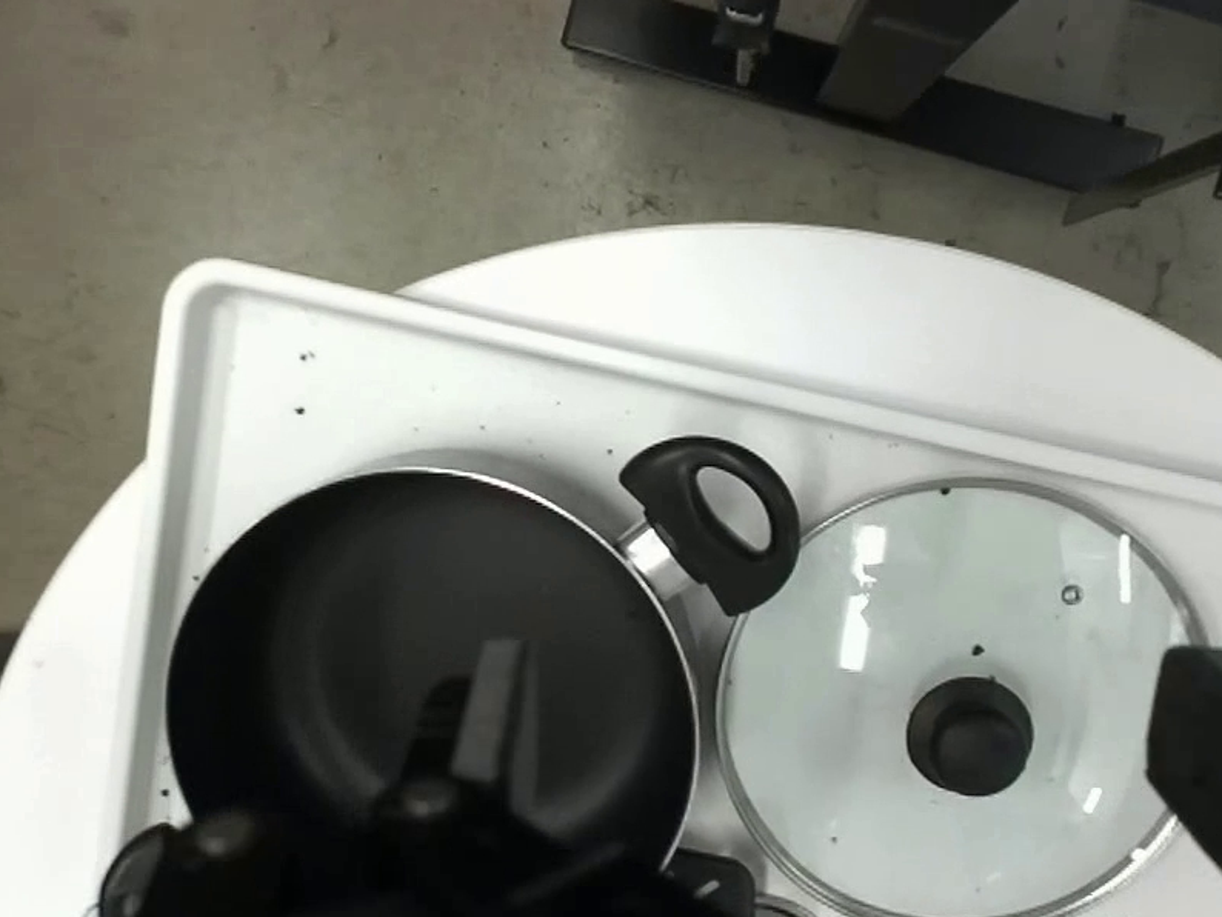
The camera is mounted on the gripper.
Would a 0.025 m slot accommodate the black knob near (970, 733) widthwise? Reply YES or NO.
NO
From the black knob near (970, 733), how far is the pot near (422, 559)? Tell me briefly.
From the black knob near (970, 733) to the pot near (422, 559) it is 0.296 m.
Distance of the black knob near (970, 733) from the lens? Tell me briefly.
From where the picture was taken, the black knob near (970, 733) is about 0.552 m away.
